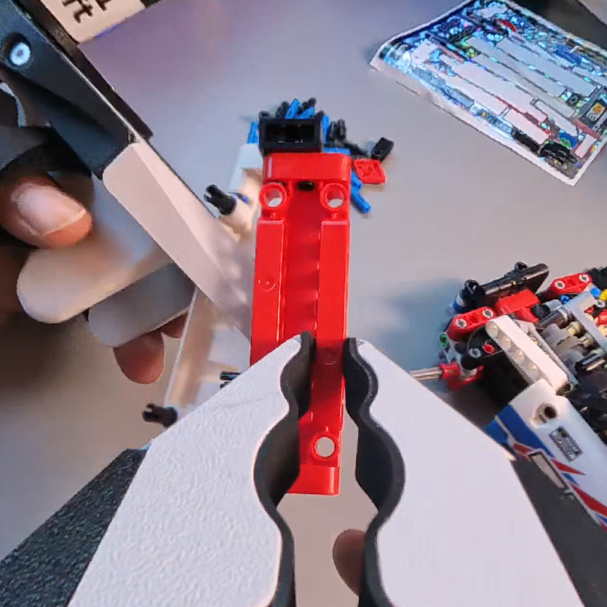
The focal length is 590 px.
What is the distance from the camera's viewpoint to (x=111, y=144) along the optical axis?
6.58 inches

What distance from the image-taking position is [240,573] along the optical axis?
7.0 cm

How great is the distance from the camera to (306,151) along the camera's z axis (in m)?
0.145

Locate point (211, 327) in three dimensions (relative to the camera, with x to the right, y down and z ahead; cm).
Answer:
(-2.7, 0.9, 17.6)

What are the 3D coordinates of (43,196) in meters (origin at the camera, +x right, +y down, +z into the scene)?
(-0.070, -0.027, 0.171)

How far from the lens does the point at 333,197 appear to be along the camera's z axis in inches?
5.86

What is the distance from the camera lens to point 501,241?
0.338 meters

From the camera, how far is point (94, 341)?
248 millimetres

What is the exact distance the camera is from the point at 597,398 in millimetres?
203

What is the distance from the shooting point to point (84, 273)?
0.176 metres

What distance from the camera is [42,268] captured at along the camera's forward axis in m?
0.181
